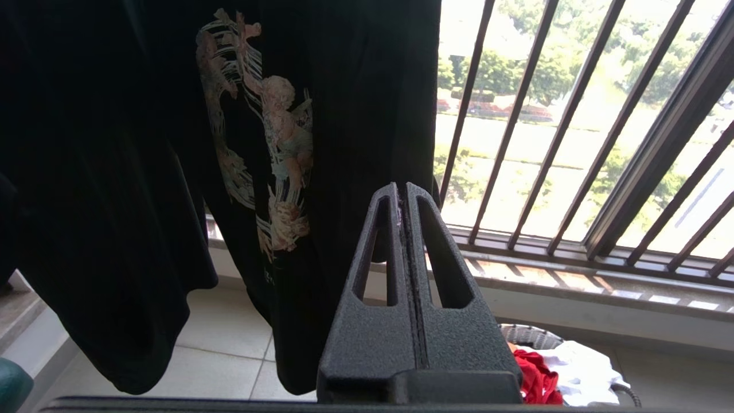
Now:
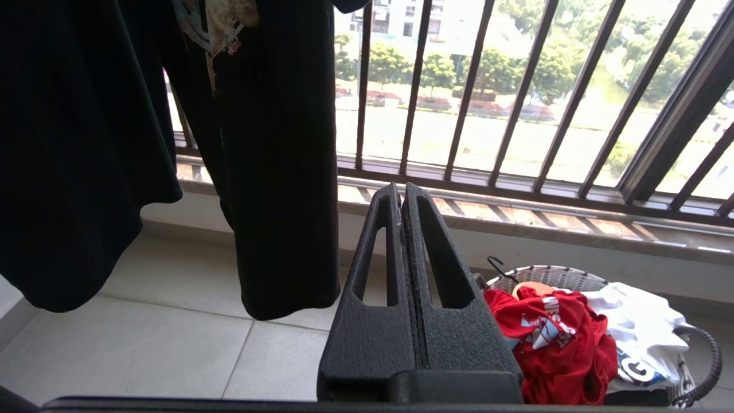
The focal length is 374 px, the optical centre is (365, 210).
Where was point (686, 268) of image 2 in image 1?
[640, 315]
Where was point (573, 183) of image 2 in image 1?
[544, 238]
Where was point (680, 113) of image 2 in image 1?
[629, 189]
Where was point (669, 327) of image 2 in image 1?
[607, 385]
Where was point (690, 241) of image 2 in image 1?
[644, 292]
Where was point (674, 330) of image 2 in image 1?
[611, 387]
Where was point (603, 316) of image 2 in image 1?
[555, 373]
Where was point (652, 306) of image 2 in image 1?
[596, 364]
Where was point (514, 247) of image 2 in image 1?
[491, 295]
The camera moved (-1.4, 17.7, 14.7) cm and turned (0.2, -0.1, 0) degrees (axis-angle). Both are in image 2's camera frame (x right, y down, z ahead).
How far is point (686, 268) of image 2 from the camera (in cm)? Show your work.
Same point in image 1: (640, 315)
Lens distortion: small
Without the rotation = (640, 315) rotated by (-0.2, 0.1, 0) degrees = (641, 317)
Shift in y = 317 - 268 = 49 px
Pixels from centre = 317 - 210 = 107 px
Depth = (focal length · move down - pixels from centre · move ahead) / shift = (374 · 17.7 - 107 · 14.7) / 49 = (6619.8 - 1572.9) / 49 = 5046.9 / 49 = 103.0 cm
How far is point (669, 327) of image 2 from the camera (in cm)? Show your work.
Same point in image 1: (607, 385)
Lens distortion: small
Without the rotation = (607, 385) rotated by (-0.2, 0.1, 0) degrees = (608, 387)
Shift in x = 608 - 669 = -61 px
Pixels from centre = 608 - 365 = 243 px
Depth = (focal length · move right - pixels from centre · move ahead) / shift = (374 · (-1.4) - 243 · 14.7) / (-61) = (-523.6 - 3572.1) / (-61) = -4095.7 / (-61) = 67.1 cm
